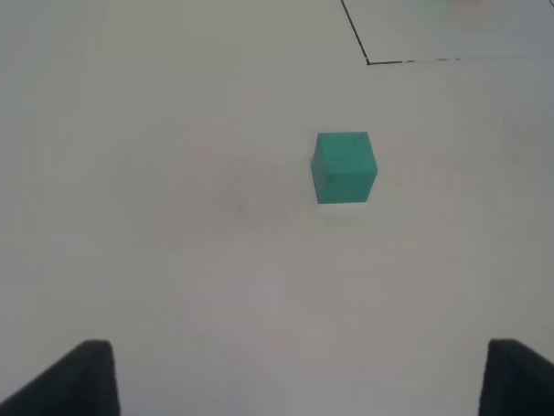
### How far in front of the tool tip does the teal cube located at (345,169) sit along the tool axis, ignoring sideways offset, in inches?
11.0 inches more.

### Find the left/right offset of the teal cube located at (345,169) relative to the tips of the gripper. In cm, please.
For the teal cube located at (345,169): 3.8 centimetres right.

